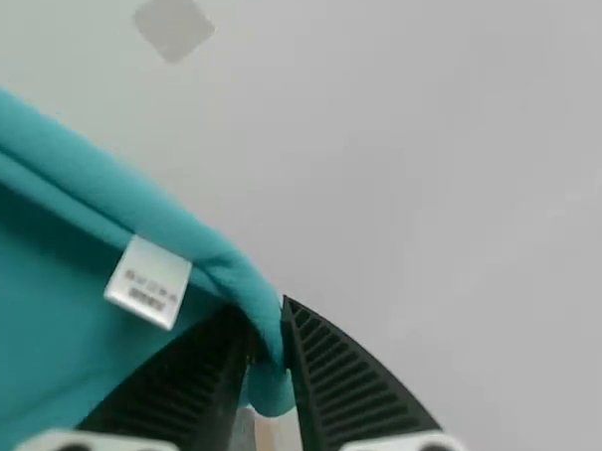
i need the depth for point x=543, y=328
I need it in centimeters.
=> 47.4 cm
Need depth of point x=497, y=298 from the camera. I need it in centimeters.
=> 48.5 cm
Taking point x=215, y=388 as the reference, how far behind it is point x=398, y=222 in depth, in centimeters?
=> 37.9 cm
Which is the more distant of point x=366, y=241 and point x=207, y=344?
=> point x=366, y=241
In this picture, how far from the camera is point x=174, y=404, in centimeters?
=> 8.7 cm
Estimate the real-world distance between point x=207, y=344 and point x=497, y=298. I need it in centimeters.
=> 44.4 cm
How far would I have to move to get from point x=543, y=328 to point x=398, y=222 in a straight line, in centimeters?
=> 18.5 cm
